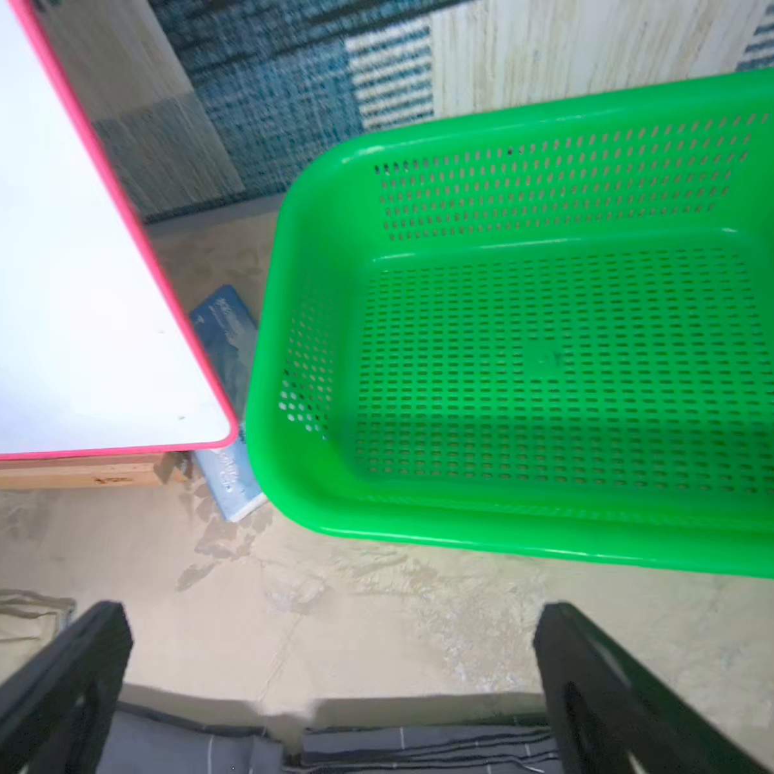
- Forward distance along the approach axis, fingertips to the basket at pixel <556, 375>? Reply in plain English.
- The axial distance from the jaws to the basket at pixel <556, 375> is 9.1 in.
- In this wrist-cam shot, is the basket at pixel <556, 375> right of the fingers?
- yes
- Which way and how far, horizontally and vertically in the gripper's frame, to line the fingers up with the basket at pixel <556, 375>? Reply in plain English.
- To center the basket at pixel <556, 375> on the tool axis, the gripper moves 6.5 in right and 2.1 in down.
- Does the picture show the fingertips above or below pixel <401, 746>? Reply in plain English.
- In the picture, the fingertips are above pixel <401, 746>.
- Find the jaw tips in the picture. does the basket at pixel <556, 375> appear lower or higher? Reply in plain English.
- The basket at pixel <556, 375> is higher in the picture.
